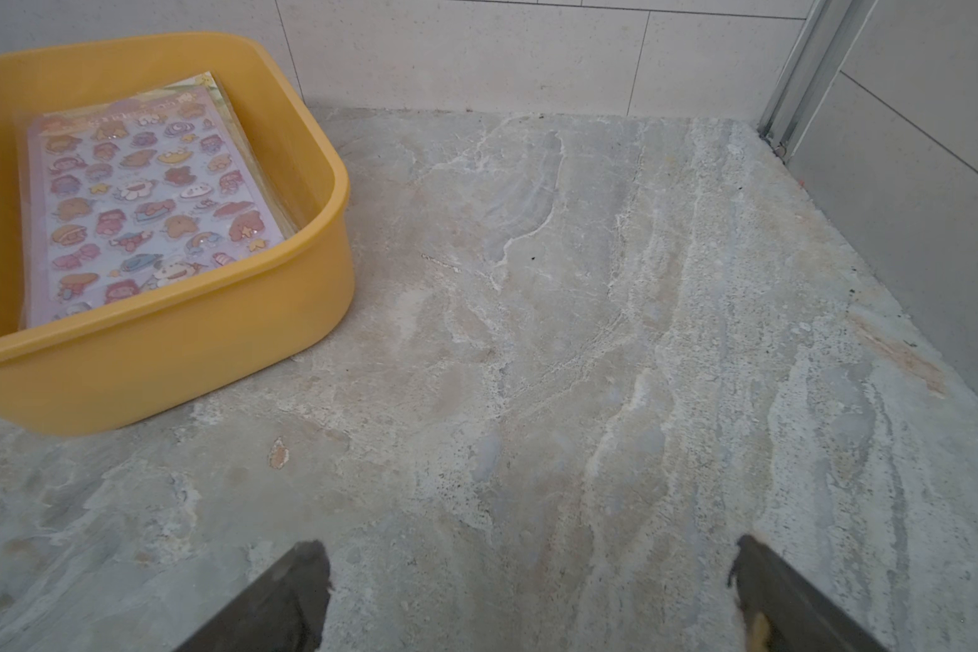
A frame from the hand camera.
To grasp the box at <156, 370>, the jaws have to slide left.
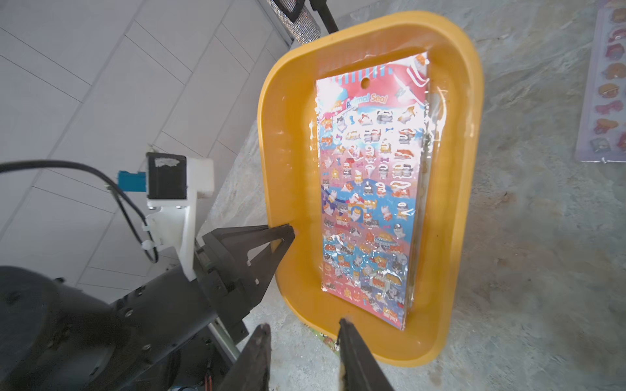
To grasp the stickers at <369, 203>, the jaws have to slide right.
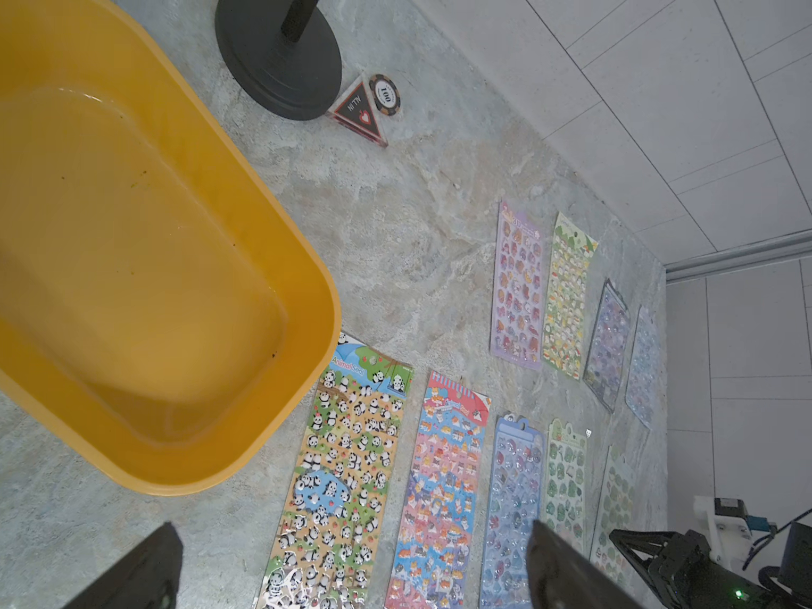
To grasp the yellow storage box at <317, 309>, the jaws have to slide left.
